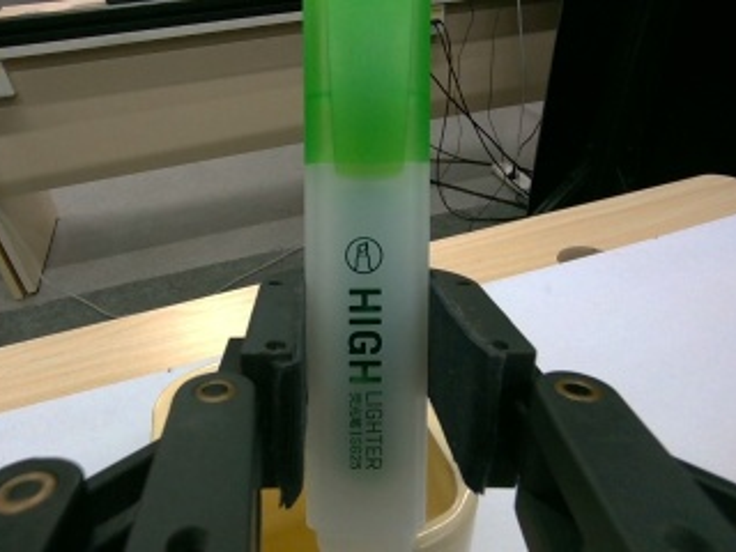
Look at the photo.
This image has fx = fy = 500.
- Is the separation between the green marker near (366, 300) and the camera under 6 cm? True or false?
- False.
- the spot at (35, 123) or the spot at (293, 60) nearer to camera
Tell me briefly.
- That would be the spot at (35, 123).
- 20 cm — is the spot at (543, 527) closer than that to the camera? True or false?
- True.
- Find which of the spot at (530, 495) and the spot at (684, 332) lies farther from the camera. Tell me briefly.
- Looks like the spot at (684, 332).
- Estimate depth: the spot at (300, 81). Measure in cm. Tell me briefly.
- Somewhere near 149.1 cm.
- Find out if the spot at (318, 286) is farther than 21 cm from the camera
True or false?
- False.
